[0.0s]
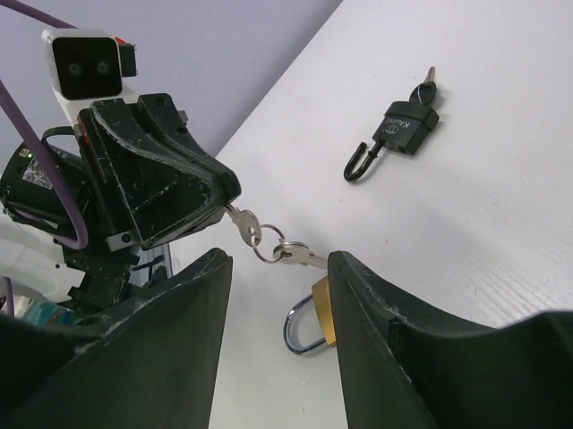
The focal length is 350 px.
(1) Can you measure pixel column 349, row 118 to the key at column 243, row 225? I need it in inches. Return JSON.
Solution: {"result_in": 13.8}
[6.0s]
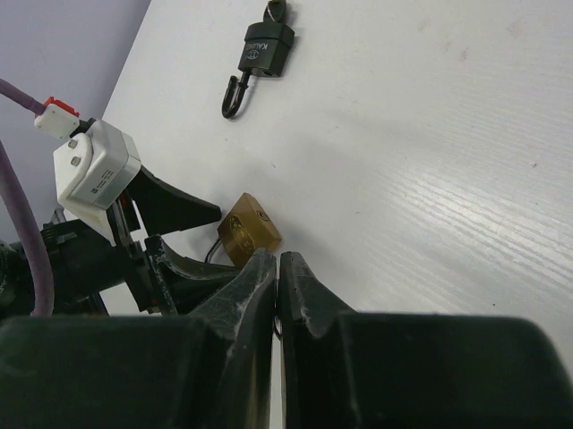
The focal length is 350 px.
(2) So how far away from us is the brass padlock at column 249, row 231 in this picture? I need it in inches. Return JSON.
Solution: {"result_in": 12.7}
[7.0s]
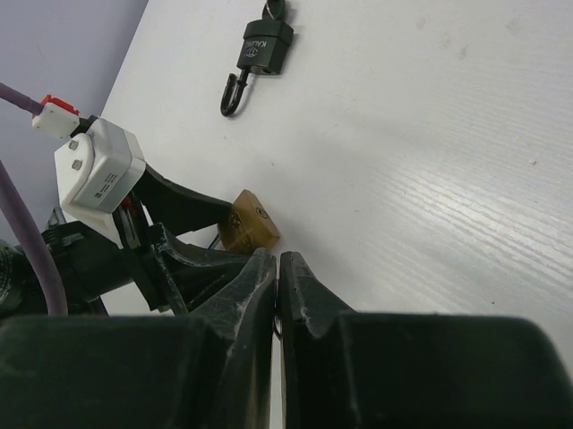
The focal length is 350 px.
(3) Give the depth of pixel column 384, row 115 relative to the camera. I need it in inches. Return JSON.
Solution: {"result_in": 10.8}
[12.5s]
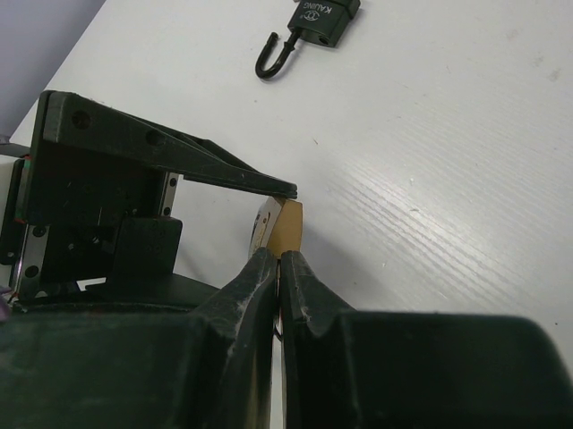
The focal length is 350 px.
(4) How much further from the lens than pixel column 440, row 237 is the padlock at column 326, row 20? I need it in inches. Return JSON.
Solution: {"result_in": 2.8}
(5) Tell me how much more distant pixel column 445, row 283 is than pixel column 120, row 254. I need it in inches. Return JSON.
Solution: {"result_in": 1.6}
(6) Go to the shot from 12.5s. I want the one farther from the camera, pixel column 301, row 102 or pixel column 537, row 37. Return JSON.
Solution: {"result": "pixel column 301, row 102"}
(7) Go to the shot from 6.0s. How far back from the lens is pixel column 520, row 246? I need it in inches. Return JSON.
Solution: {"result_in": 7.8}
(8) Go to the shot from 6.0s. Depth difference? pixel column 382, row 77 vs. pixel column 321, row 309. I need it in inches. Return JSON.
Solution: {"result_in": 8.0}
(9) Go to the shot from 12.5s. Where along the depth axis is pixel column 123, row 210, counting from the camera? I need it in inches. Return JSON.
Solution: {"result_in": 7.7}
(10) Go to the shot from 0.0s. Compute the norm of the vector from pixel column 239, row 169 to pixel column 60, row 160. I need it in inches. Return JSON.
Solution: {"result_in": 14.9}
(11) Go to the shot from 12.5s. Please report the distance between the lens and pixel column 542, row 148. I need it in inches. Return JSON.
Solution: {"result_in": 9.3}
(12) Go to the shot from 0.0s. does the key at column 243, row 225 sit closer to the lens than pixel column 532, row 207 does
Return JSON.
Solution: {"result": true}
